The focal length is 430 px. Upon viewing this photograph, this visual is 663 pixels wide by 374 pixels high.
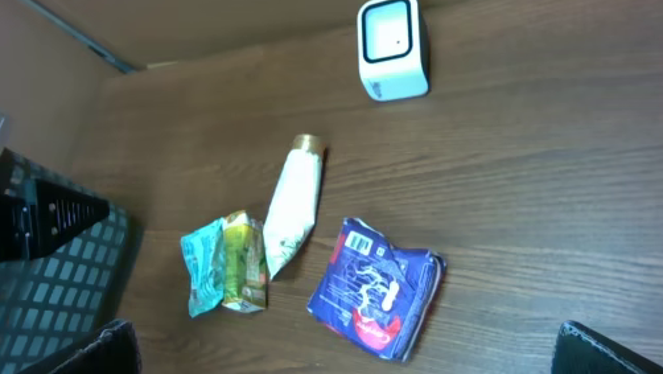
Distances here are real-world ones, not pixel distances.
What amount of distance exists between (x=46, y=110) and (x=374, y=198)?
2.705ft

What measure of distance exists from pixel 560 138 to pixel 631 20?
0.570ft

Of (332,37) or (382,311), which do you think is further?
(332,37)

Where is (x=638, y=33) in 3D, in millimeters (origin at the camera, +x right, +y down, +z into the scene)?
(366, -183, 495)

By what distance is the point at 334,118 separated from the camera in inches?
26.40

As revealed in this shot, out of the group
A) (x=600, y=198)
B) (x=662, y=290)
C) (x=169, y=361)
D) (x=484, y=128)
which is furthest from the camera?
(x=169, y=361)

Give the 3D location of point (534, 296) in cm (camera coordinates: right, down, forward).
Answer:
(21.5, 11.6, 44.5)

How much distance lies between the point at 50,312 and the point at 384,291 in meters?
0.503

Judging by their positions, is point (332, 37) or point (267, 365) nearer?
point (267, 365)

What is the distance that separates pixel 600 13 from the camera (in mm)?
526

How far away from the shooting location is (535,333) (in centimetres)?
43.2

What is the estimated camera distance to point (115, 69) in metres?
1.083

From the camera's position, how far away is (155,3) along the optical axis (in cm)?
81.3

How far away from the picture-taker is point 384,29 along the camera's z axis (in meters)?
0.584

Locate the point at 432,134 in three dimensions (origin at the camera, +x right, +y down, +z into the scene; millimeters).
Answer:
(137, -72, 577)

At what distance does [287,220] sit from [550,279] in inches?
12.99

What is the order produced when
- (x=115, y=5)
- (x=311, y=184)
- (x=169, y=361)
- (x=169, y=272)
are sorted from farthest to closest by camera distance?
1. (x=115, y=5)
2. (x=169, y=272)
3. (x=169, y=361)
4. (x=311, y=184)

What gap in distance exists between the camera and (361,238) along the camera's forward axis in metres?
0.502

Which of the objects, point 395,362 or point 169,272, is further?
point 169,272

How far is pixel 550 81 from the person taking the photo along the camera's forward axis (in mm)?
525

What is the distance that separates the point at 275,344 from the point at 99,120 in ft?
2.423

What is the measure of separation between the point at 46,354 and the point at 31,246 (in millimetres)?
374

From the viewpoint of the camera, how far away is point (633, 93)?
47.3 centimetres
